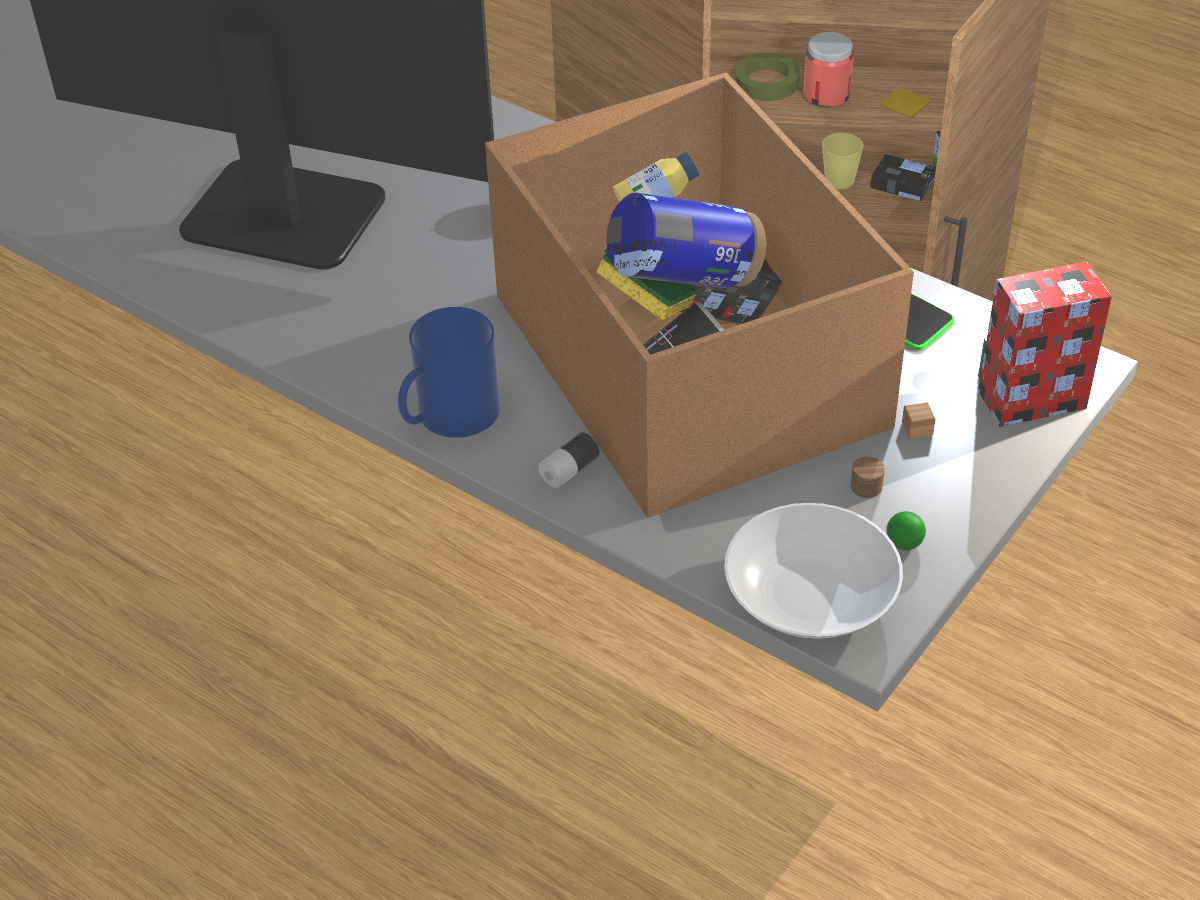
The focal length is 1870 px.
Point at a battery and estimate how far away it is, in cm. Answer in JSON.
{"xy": [568, 460], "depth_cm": 197.5}
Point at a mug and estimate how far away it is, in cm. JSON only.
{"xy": [452, 385], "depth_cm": 199.1}
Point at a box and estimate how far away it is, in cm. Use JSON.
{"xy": [1043, 343], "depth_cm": 196.4}
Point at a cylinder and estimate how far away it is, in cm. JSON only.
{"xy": [867, 477], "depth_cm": 194.8}
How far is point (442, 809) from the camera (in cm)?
268.0
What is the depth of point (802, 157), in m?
2.026
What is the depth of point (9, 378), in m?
3.349
